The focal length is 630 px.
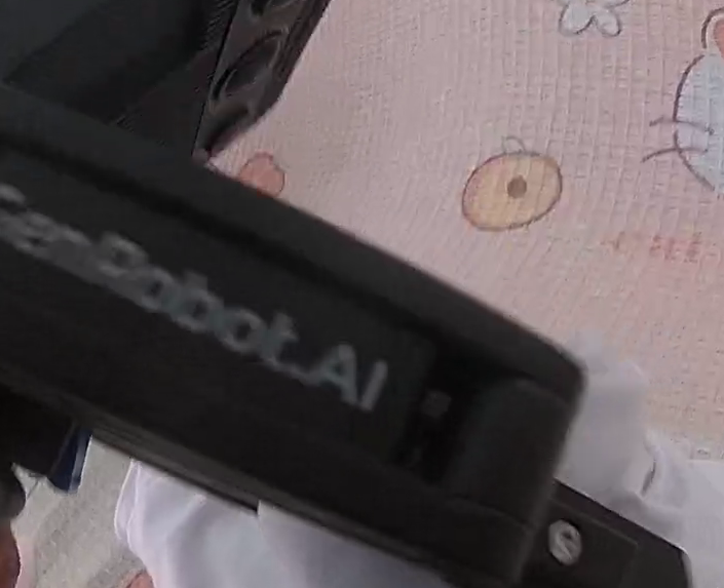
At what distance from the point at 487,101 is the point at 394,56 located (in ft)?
0.340

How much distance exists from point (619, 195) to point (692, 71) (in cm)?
10.5

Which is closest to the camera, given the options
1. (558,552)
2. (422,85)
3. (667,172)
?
(558,552)

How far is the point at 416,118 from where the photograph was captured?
1.618 ft

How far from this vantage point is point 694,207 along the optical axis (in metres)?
0.352

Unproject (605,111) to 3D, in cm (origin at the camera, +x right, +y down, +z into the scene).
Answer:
(15.6, -13.2, 39.8)

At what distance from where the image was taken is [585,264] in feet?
1.171

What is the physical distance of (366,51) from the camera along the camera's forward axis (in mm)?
532

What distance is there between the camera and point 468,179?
0.451 meters

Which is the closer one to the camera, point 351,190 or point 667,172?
point 667,172

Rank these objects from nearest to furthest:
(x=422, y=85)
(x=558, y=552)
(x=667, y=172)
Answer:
(x=558, y=552)
(x=667, y=172)
(x=422, y=85)

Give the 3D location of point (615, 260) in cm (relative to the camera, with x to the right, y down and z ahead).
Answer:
(14.6, -2.5, 35.2)

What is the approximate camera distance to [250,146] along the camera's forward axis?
2.051ft

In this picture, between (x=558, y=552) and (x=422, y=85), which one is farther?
(x=422, y=85)

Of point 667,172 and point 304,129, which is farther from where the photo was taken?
point 304,129

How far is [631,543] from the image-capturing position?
0.078 meters

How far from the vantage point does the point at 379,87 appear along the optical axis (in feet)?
1.711

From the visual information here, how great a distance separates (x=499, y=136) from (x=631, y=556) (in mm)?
400

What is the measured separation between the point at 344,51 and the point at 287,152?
0.108 metres

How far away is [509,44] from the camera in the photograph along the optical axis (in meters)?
0.442

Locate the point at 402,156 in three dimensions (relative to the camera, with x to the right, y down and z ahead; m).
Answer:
(0.029, -0.110, 0.496)

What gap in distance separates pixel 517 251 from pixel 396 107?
0.185 m
